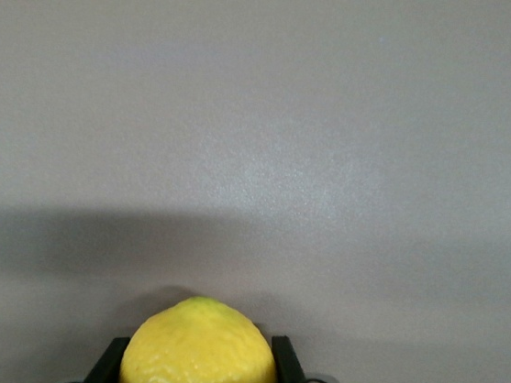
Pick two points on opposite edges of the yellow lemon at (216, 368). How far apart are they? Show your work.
Actual size ≈ 5.6 cm
Endpoints: (120, 368), (275, 368)
Apparent size = 275 − 120 = 155 px
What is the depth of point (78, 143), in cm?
16.1
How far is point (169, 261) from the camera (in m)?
0.17
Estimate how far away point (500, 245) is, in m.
0.18
